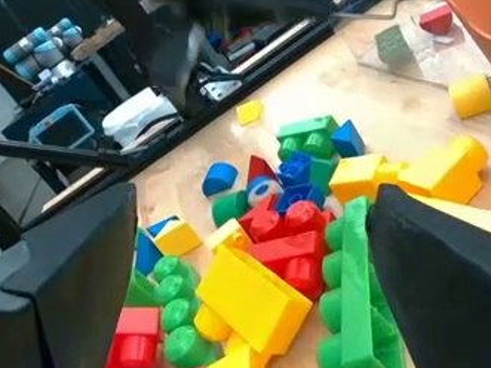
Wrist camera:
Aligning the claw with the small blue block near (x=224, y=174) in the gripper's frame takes 0.1 inches right and 7.8 inches down.
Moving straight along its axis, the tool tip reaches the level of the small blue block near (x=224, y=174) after 15.6 inches.
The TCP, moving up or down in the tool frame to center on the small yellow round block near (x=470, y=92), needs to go 2.4 inches down.
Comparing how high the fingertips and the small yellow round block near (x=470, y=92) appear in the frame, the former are lower.
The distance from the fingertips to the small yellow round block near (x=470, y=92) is 13.5 inches.
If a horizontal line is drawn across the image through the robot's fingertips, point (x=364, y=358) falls below it.
